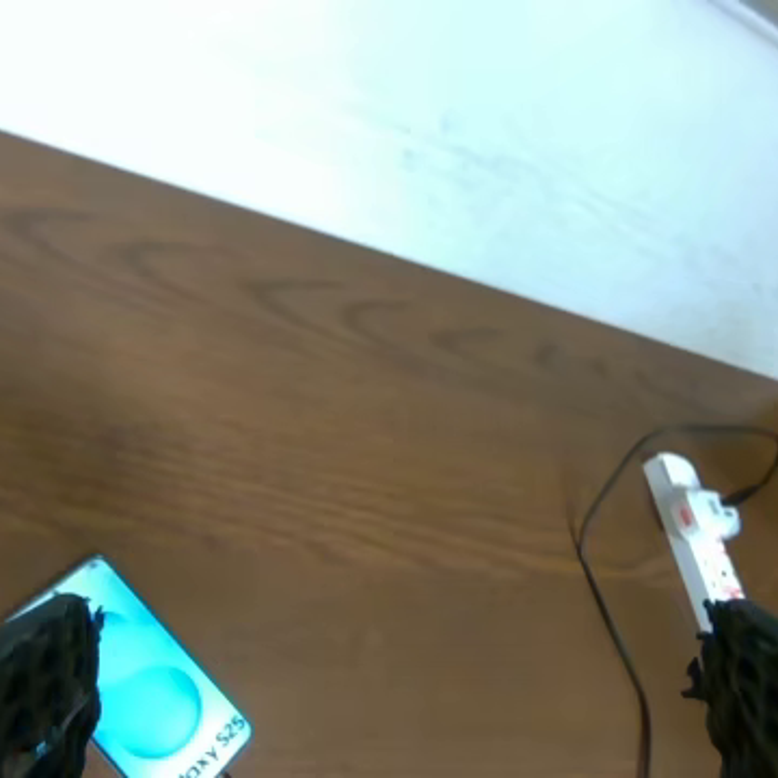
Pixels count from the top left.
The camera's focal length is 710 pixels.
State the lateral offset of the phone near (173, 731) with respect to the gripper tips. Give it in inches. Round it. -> 5 to the left
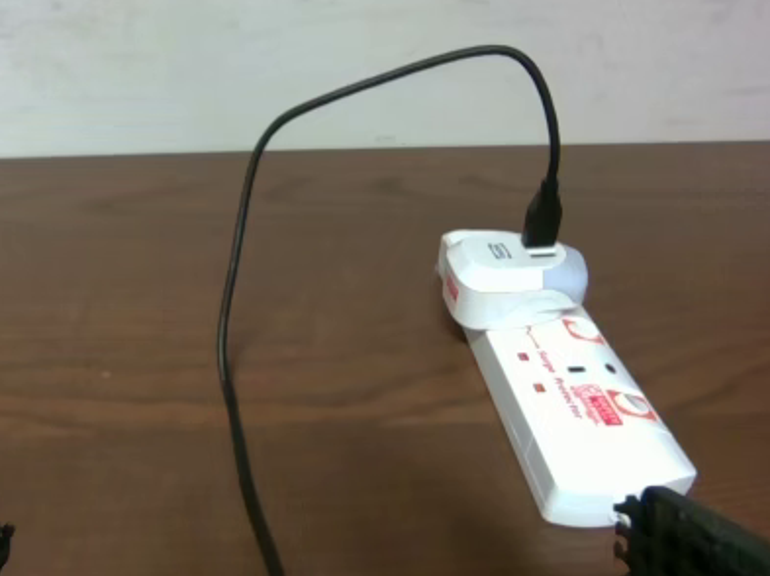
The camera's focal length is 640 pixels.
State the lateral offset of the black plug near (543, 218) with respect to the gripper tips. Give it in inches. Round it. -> 5 to the right
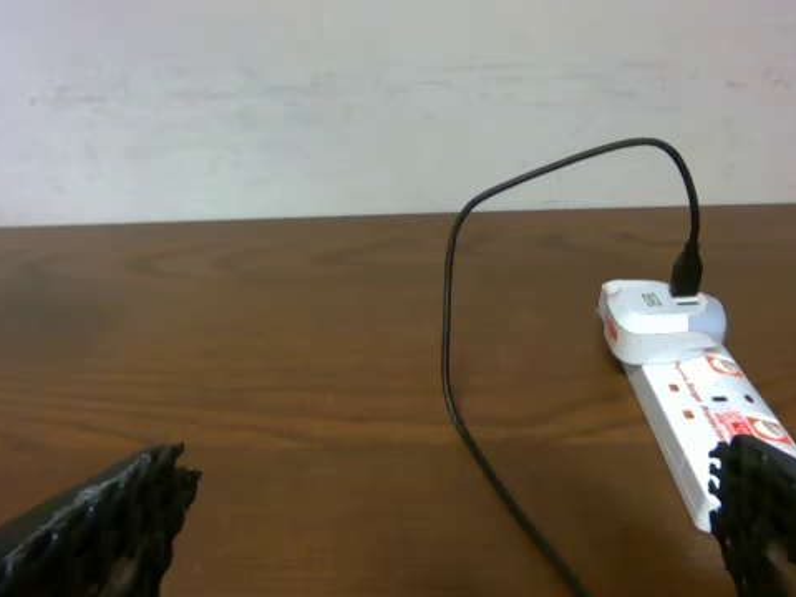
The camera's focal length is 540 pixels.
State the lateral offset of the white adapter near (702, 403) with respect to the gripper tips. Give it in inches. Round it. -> 6 to the right
